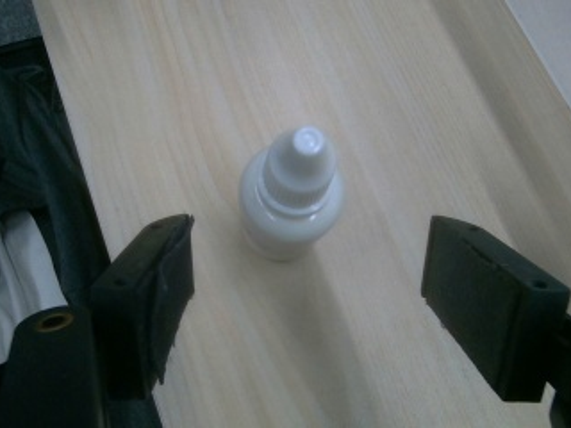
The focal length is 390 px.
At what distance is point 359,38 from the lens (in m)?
0.181

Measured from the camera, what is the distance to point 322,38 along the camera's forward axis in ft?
0.589

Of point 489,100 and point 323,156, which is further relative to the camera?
point 489,100

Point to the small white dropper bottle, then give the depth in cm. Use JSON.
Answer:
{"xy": [291, 193], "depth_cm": 9.1}

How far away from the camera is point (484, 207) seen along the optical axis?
16.8cm

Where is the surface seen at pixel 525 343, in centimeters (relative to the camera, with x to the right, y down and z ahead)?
(4.3, 2.3, 7.1)

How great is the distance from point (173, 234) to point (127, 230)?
0.251 ft

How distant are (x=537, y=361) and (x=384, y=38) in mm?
155

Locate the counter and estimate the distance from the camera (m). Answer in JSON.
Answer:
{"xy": [393, 107], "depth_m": 0.175}

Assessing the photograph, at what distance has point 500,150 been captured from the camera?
17.5 cm

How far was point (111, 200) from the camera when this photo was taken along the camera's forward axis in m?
0.155

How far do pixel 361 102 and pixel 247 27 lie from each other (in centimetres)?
6.3

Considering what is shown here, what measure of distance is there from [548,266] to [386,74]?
108 millimetres

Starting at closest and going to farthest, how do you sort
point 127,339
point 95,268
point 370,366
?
point 127,339 < point 370,366 < point 95,268

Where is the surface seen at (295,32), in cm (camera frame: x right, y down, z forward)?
(0.4, -8.4, 17.9)

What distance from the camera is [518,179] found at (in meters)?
0.172

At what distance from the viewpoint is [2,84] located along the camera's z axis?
0.810 feet

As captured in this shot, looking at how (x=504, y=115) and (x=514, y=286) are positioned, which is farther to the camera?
(x=504, y=115)

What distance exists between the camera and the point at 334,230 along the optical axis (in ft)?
0.526
